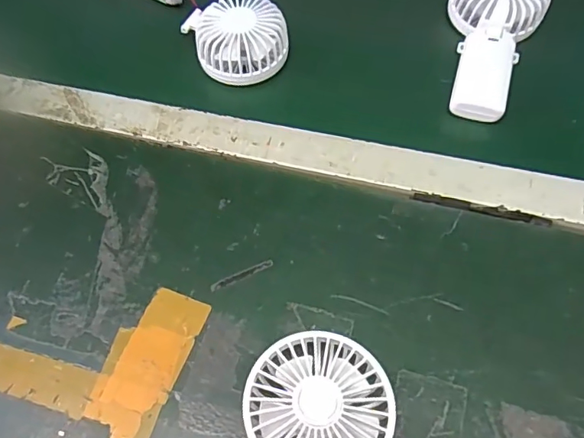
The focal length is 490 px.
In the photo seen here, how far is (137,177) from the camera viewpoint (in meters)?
0.419

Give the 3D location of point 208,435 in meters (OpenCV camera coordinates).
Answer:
(-0.056, 0.143, 0.327)

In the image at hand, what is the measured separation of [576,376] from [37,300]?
38.9cm

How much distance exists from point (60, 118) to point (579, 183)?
452 millimetres

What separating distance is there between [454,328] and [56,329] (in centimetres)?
29.1

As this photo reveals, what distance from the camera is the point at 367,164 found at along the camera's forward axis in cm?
41.7

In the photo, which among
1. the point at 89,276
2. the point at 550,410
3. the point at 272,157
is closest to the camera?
the point at 550,410

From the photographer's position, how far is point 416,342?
1.173ft

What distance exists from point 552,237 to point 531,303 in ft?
0.194

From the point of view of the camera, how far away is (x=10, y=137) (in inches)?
16.92

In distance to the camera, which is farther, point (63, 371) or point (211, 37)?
point (211, 37)

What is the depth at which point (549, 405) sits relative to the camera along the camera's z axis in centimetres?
33.9

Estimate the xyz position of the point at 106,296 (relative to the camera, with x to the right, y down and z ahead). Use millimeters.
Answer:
(-142, 59, 368)

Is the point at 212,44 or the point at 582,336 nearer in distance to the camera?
the point at 582,336

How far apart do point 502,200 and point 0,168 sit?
1.393ft

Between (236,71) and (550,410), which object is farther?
(236,71)

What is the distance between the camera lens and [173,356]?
349 mm

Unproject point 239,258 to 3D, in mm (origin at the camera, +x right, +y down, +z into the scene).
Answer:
(-42, 31, 387)

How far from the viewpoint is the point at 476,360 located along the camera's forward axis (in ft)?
1.159

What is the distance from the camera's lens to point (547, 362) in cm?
35.3

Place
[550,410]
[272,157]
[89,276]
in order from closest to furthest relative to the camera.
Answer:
[550,410], [89,276], [272,157]

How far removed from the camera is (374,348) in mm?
354
